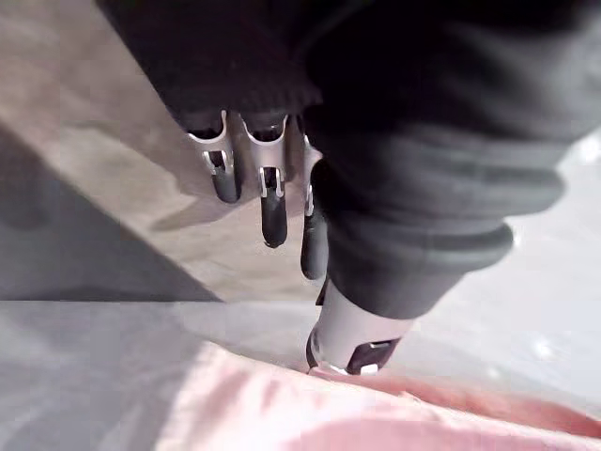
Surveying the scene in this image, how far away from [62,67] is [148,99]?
0.022 metres

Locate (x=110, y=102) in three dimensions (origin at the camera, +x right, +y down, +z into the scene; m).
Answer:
(-0.063, -0.042, 0.089)

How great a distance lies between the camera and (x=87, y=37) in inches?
2.86

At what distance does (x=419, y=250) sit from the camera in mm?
53

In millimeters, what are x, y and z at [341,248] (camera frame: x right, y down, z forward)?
(7, 3, 61)

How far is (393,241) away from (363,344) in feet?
0.131

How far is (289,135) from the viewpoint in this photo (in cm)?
11.7

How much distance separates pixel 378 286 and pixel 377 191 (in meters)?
0.022

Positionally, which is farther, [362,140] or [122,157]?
[122,157]

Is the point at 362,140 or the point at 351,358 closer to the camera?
the point at 362,140

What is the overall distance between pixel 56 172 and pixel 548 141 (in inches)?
6.22

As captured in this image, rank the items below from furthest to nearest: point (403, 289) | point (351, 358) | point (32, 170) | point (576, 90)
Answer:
point (32, 170) → point (351, 358) → point (403, 289) → point (576, 90)

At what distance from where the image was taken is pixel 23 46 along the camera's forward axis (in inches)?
2.90

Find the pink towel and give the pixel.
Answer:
(376,413)

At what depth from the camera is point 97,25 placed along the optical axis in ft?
0.232

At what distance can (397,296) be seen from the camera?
0.206 feet

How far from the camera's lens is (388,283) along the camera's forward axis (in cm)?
6.0

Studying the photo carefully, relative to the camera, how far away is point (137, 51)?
64 millimetres
